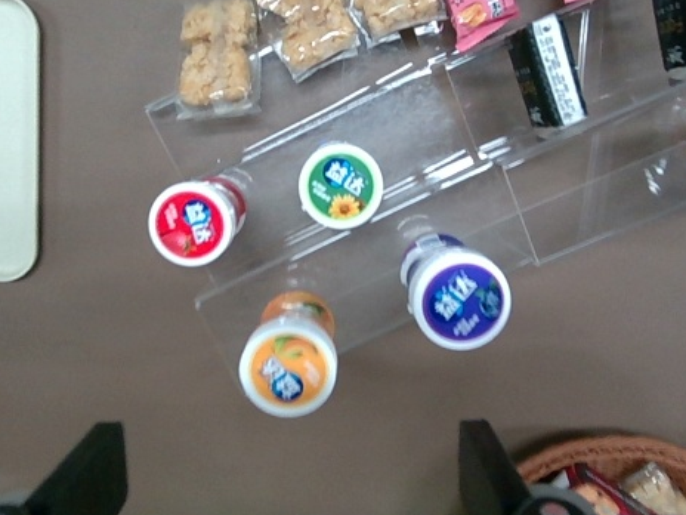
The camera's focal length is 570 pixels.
The camera is separated from the surface at x=509, y=111 by 20.4 inches.
From the lens, the surface at x=633, y=224 is about 21.2 inches away.
The Euclidean distance from the surface at x=33, y=295 to the surface at x=633, y=224 measures 22.9 inches.
The surface at x=33, y=295 has a depth from the camera of 21.7 inches.
The distance from the surface at x=352, y=11 to the surface at x=110, y=91 is 9.3 inches.
distance from the surface at x=82, y=92 to the surface at x=371, y=241 is roughly 12.0 inches
